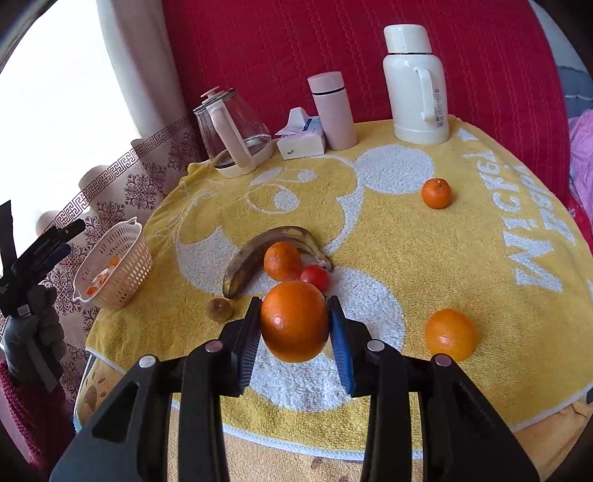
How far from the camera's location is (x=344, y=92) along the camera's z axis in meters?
0.350

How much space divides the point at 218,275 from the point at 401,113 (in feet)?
1.411

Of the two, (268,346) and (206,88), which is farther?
(206,88)

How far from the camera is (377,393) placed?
0.181 ft

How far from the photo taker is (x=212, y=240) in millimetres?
339

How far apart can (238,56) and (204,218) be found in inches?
29.55

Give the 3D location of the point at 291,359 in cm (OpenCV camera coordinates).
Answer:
(-0.2, 5.6, 10.2)

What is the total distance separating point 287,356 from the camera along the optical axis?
100 mm

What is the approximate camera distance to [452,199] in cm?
24.2

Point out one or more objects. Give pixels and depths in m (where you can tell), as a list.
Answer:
- kettle (234, 134): 0.377 m
- basket (115, 267)

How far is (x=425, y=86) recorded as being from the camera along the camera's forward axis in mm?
259

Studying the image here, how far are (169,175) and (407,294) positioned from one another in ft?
2.986

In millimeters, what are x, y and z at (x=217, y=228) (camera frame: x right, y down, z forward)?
(-127, -26, 358)

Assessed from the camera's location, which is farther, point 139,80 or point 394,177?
point 139,80

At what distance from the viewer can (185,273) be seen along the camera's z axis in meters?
0.303

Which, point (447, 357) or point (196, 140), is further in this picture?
point (196, 140)

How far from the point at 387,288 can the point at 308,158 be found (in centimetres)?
32.9

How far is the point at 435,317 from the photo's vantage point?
0.138 metres
